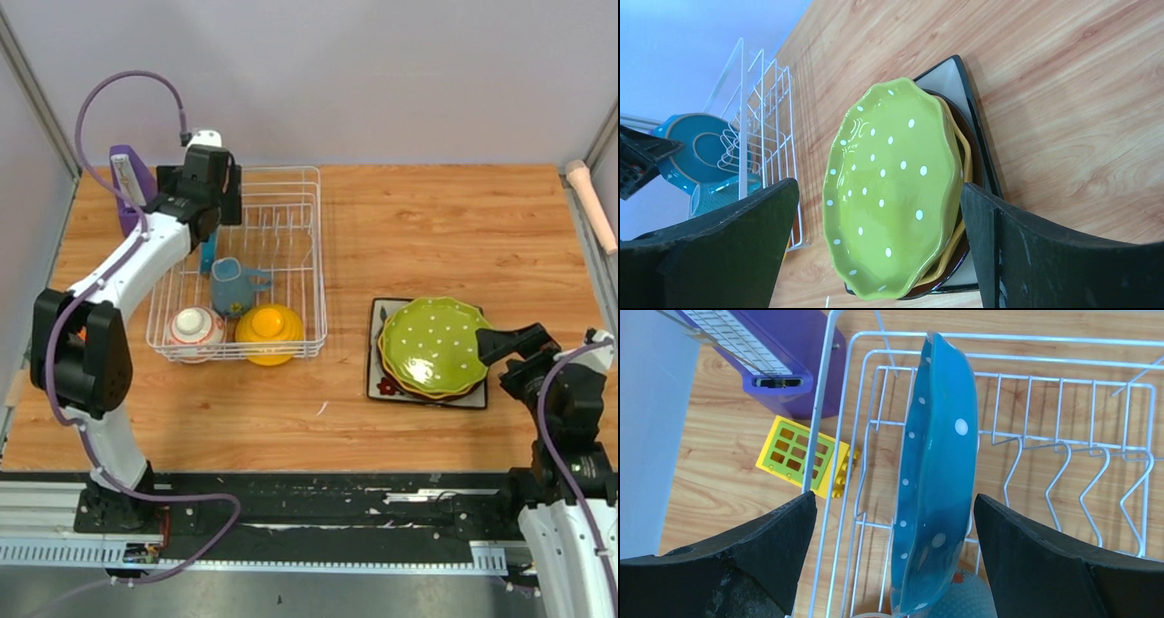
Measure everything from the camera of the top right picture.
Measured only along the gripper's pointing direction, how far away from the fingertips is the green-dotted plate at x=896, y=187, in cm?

approximately 5.1 cm

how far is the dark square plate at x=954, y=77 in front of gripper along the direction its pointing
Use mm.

approximately 143 mm

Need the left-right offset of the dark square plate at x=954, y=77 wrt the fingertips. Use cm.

right by 6.8 cm

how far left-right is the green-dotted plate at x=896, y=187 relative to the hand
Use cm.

right by 1.2 cm

